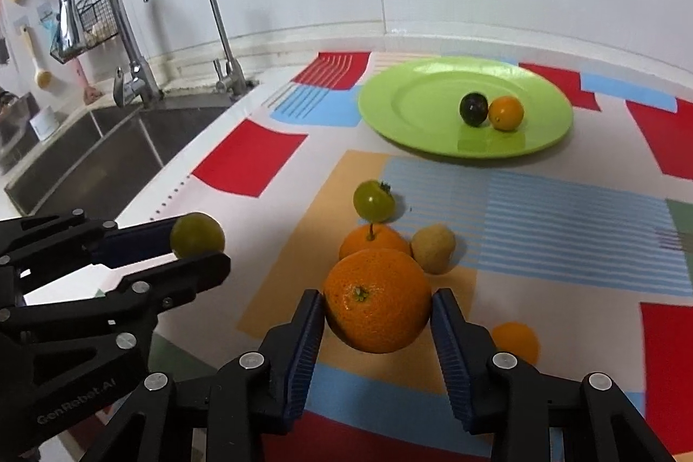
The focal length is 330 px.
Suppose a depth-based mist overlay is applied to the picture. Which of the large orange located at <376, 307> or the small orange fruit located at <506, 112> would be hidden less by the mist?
the large orange

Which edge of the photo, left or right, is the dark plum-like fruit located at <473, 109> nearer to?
right

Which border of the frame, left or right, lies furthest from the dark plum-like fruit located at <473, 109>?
left

